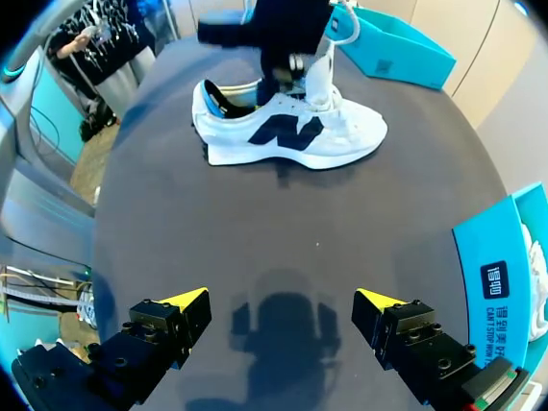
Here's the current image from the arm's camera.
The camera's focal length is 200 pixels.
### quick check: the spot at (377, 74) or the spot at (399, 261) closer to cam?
Closer: the spot at (399, 261)

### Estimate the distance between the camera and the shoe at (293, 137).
Estimated at 10.2 inches.

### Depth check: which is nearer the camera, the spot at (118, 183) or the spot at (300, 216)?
The nearer one is the spot at (300, 216).

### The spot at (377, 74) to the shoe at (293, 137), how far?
About 14.4 inches, straight-line.

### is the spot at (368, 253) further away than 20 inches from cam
No

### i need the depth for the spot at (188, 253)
Maybe 10.0 inches.

